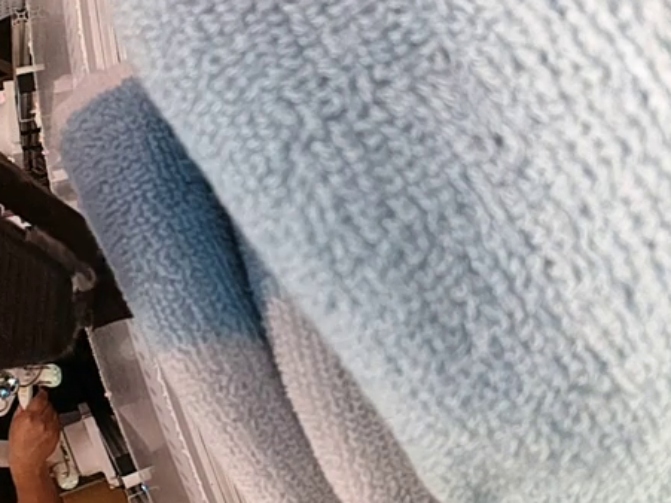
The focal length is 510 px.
Input: From this vantage point, how far off is point [323, 316]? Reply in plain English.
Output: The picture puts point [323, 316] at a depth of 5.6 cm.
Input: Point [555, 365] nearer to the lens than point [11, 359]? Answer yes or no.
Output: yes
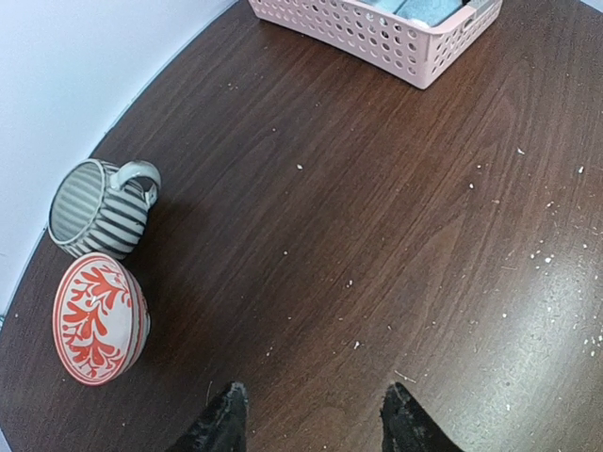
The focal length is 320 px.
Input: From this vantage point, how far off is point [566, 90]? Reply in plain English.
Output: The picture puts point [566, 90] at a depth of 24.6 cm.
Input: Point [300, 435] nearer to the lens than point [332, 201]? Answer yes or no.
Output: yes
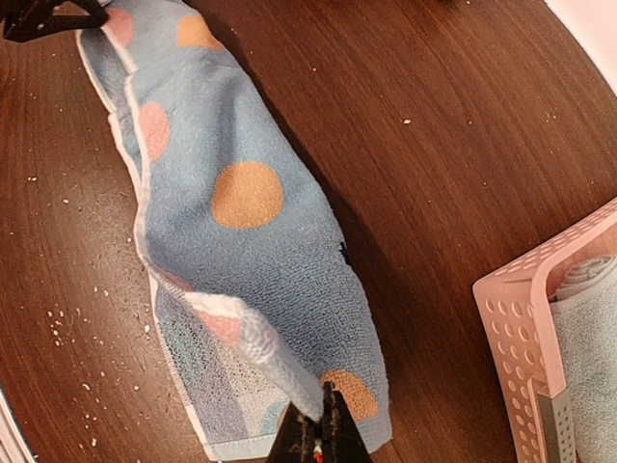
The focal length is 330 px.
Input: From this vantage point, how far off is point [512, 305]? Reply in plain English.
Output: The picture puts point [512, 305] at a depth of 14.9 cm.
Input: Point [93, 121] nearer to the lens than point [363, 348]? Answer yes or no.
Output: no
